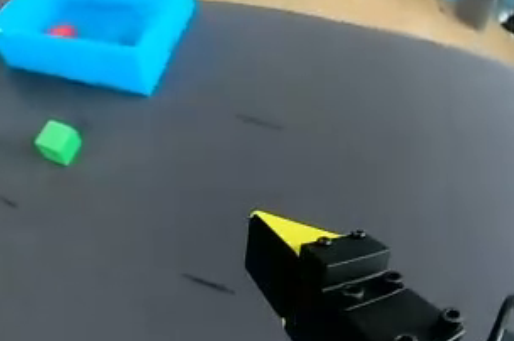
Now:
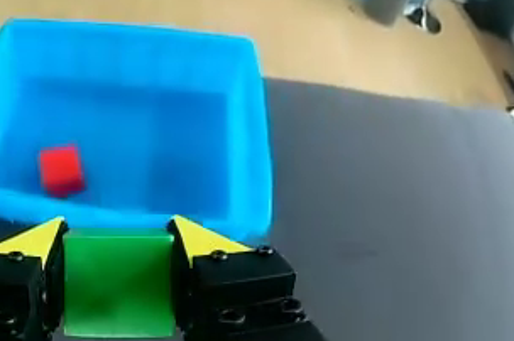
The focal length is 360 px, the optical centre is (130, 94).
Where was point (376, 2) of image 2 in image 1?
[466, 4]
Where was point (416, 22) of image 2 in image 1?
[510, 30]
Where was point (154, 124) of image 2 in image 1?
[135, 26]
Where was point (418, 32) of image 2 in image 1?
[510, 40]
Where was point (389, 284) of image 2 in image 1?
[289, 162]
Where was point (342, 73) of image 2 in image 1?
hidden
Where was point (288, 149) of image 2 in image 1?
[226, 47]
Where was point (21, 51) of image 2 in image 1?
out of view
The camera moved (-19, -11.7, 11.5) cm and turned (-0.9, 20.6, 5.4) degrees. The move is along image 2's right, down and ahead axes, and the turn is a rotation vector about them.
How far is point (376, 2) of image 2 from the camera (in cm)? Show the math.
Same point in image 1: (466, 4)
Lens distortion: too large to triangulate
Depth by eye ~ 150.2 cm
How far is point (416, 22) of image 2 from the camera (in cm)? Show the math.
Same point in image 1: (510, 30)
Lens distortion: too large to triangulate
Depth by eye ~ 156.1 cm
